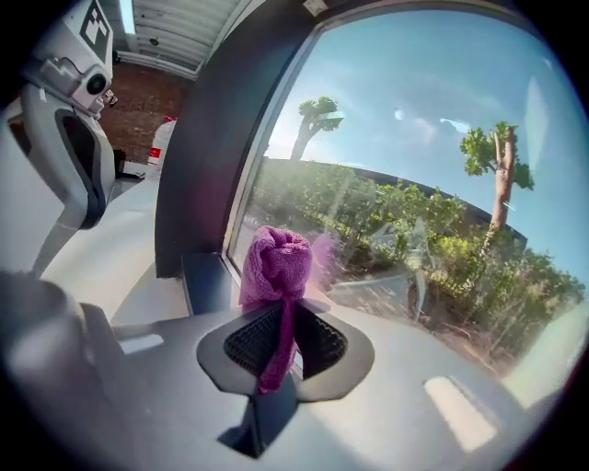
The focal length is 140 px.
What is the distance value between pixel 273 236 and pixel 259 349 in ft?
0.27

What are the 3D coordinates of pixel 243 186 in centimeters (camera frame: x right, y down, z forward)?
(-8.7, -7.9, 22.8)

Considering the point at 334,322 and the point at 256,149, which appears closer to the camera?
the point at 334,322

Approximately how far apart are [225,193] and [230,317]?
20.3cm

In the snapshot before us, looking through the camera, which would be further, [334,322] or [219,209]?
[219,209]

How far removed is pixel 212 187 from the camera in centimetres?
20.0

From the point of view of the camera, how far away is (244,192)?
9.19 inches

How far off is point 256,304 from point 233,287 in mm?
121

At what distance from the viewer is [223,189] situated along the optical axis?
21.2cm

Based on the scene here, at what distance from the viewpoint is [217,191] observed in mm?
208

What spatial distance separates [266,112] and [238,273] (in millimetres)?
278

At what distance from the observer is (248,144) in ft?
0.67

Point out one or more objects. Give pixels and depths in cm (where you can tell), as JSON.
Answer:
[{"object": "cloth", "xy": [274, 261], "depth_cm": 10.1}, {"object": "glass", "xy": [424, 174]}]

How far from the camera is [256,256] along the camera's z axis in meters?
0.10

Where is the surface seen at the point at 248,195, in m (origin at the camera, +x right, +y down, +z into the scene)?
(-0.080, -0.064, 0.238)

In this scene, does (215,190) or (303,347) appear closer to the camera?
(303,347)

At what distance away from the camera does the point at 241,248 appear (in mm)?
245

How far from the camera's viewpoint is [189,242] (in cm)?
20.5
